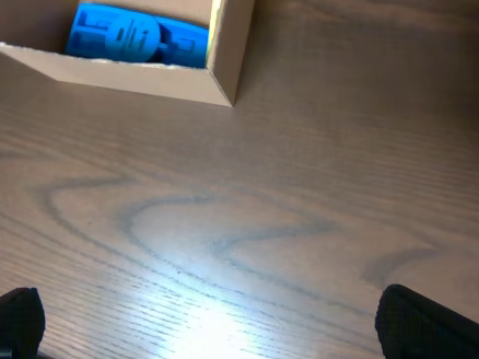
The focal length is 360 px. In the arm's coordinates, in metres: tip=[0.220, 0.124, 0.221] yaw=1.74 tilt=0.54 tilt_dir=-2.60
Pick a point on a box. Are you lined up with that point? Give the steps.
Box: at (31, 13)
Spot straight below the gripper: (262, 239)
Error right in the image ≈ -0.202 m
Error up in the image ≈ 0.202 m
Image right, in the arm's axes = (cos(yaw), sin(yaw)) = (cos(1.74), sin(1.74)) = (-0.168, 0.986)
Image up, in the arm's axes = (-sin(yaw), cos(yaw)) = (-0.986, -0.168)
Move = error right × image right + error up × image up = -0.202 × (-0.168, 0.986) + 0.202 × (-0.986, -0.168) = (-0.165, -0.233) m
New position = tip + move = (0.220, 0.124) + (-0.165, -0.233) = (0.055, -0.109) m
Distance to move = √((-0.165)² + (-0.233)²) = 0.286 m
Lined up (within 0.02 m)? 0.286 ≥ 0.02, so no
